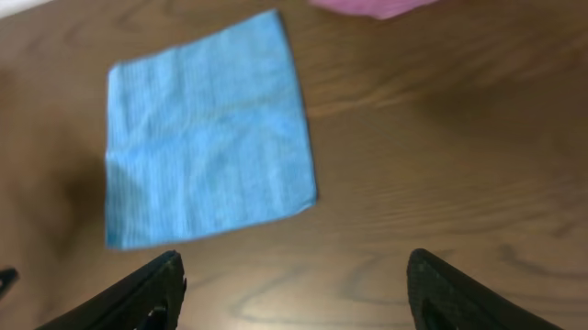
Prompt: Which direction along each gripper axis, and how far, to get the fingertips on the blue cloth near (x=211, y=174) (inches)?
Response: Go 4.3 in to the left, 4.4 in down and 11.4 in forward.

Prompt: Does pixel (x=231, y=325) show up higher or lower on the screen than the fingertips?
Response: Pixel (x=231, y=325) is lower in the picture.

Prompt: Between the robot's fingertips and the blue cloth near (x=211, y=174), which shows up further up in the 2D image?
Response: The blue cloth near (x=211, y=174) is further up in the 2D image.

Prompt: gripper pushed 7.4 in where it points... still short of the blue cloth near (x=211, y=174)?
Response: yep

